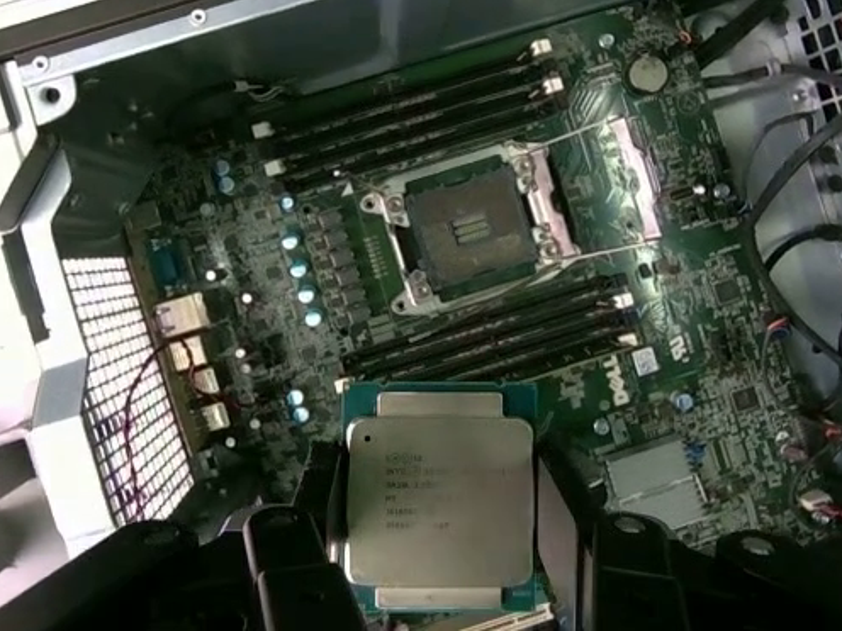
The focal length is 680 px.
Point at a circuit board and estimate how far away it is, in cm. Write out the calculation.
Location: (308, 214)
Opposite edges: (224, 396), (742, 262)
Apparent size = √((742 − 224)² + (396 − 262)²) = 535 px
True size ≈ 28.1 cm
Depth = focal length × true size ÷ apparent size = 680 × 28.1 ÷ 535 = 35.7 cm
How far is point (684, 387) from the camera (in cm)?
35.6
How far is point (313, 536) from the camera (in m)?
0.10
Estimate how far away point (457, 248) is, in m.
0.35
